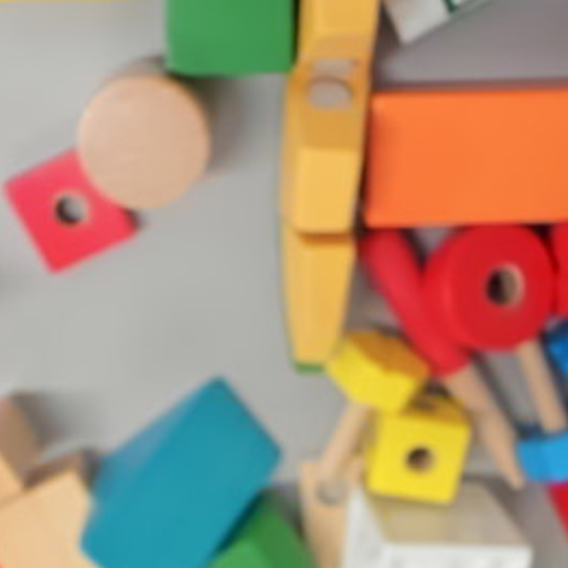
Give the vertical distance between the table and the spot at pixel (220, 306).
It's 0.0 centimeters up.
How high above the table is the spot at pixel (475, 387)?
It's 1.7 centimeters up.
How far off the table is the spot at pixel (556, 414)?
It's 2.2 centimeters up.
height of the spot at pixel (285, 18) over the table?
Its height is 3.3 centimeters.
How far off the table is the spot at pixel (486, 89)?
Its height is 1.6 centimeters.
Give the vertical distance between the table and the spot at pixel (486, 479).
It's 0.0 centimeters up.
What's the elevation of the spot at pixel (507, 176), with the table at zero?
Its height is 1.9 centimeters.
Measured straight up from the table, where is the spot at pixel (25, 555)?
It's 1.9 centimeters up.
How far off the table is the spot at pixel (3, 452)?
It's 3.4 centimeters up.
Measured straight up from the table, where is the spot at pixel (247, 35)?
Its height is 3.1 centimeters.
